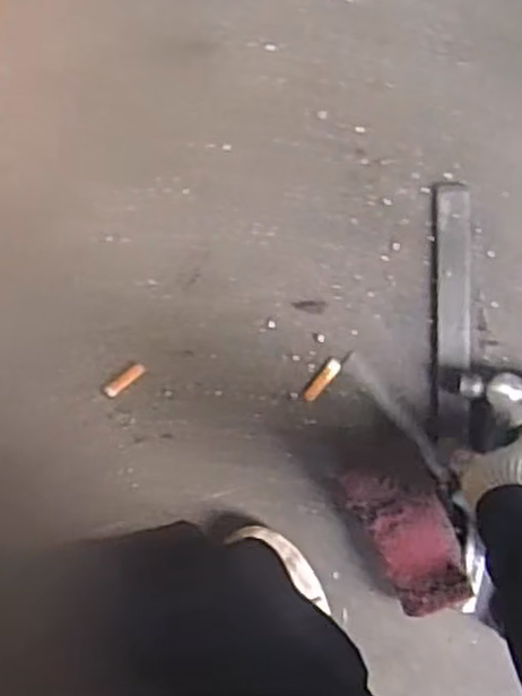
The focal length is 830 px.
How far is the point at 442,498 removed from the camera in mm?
732

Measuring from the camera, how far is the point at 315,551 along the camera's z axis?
2.464ft

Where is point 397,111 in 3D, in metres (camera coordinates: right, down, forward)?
(0.121, -0.207, 0.760)

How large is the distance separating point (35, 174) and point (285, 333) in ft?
0.831

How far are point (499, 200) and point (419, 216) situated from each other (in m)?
0.073

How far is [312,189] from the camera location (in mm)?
760

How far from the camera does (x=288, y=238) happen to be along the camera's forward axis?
761 mm

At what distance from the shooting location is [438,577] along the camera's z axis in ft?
2.354

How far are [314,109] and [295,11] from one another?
0.080m

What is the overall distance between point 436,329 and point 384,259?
0.259ft

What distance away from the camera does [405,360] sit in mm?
755

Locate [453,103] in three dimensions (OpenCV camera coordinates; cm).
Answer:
(17.1, -21.4, 75.9)

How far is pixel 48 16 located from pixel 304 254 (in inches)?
11.18

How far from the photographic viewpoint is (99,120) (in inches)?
29.50

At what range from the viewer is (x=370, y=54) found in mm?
757

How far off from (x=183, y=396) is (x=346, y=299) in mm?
174

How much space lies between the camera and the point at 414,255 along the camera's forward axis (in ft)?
2.493

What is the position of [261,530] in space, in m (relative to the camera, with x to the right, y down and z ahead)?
(0.000, 0.168, 0.753)
